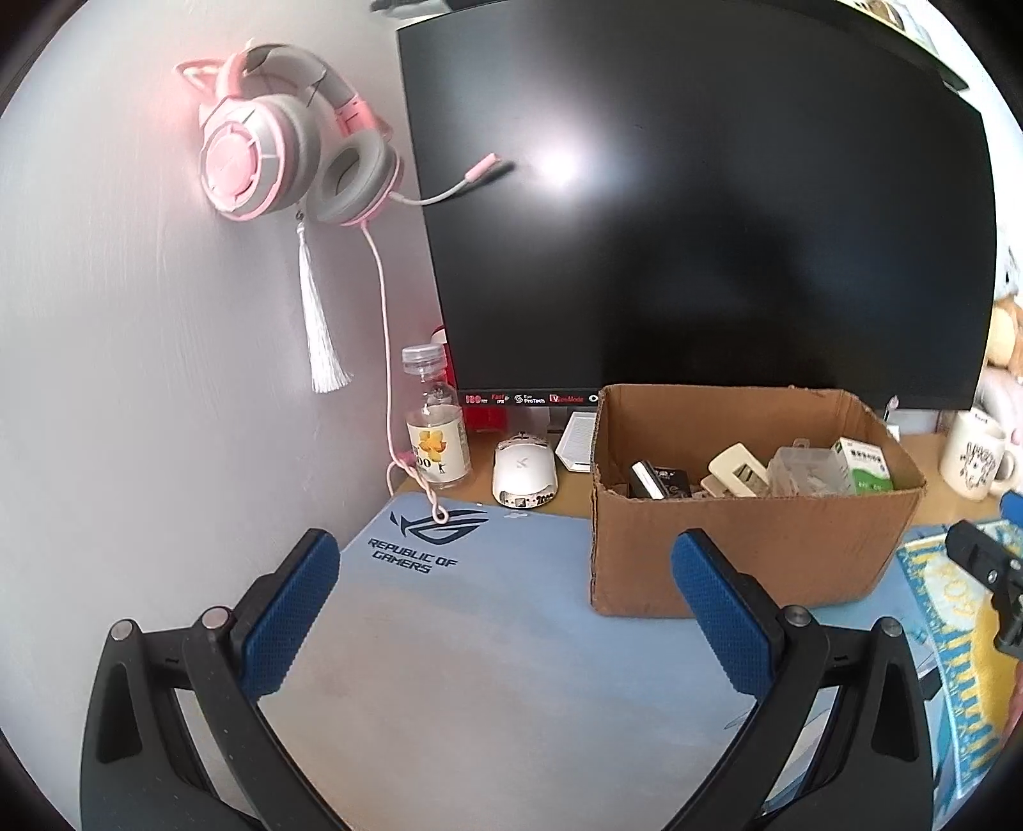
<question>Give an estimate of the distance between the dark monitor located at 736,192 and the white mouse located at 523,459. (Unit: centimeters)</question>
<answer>30.3 cm</answer>
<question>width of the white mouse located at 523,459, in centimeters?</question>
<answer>6.0 cm</answer>
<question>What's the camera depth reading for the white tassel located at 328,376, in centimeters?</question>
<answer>32.2 cm</answer>
